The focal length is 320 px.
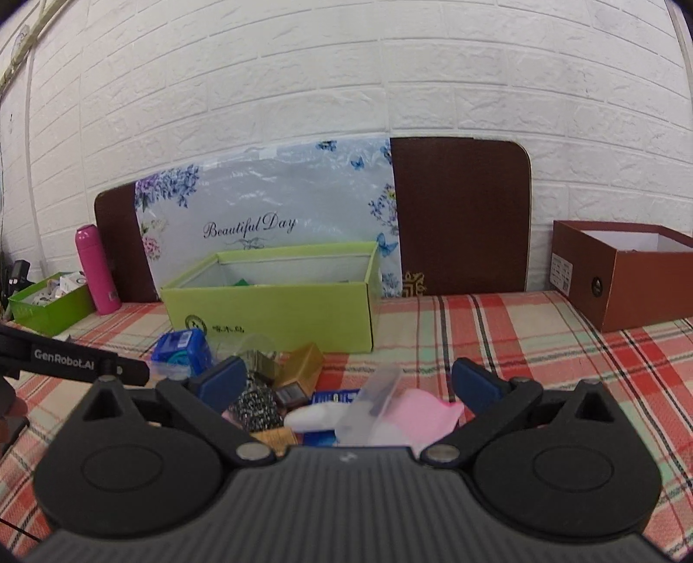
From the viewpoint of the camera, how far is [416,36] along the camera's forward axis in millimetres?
378

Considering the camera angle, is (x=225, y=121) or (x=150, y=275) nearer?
(x=225, y=121)

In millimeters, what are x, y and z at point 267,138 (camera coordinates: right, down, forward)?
(-131, -234, 471)

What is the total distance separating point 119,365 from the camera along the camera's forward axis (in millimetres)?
150

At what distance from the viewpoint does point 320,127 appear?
1.490 ft

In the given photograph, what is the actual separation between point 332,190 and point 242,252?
7.10 inches

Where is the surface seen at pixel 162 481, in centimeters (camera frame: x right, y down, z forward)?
(-3.3, 3.5, 4.2)

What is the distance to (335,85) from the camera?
1.398 feet

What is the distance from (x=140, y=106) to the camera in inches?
18.33

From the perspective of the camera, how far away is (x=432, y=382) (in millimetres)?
307

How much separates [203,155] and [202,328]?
1.011 ft

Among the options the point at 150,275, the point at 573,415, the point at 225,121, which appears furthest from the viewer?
the point at 150,275

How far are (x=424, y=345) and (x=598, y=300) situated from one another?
0.24 m

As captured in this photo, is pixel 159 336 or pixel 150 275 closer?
pixel 159 336

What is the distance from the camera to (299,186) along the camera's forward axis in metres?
0.47

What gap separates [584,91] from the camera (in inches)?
13.96

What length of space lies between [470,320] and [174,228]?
20.24 inches

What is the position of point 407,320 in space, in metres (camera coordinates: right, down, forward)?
(0.079, 0.049, 0.422)

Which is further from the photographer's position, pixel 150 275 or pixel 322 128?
pixel 150 275

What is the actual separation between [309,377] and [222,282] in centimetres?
30.9

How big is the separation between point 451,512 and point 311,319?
31.8 centimetres

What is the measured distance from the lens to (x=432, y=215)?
456 millimetres

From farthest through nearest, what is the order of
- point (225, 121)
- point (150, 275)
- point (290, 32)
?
1. point (150, 275)
2. point (225, 121)
3. point (290, 32)
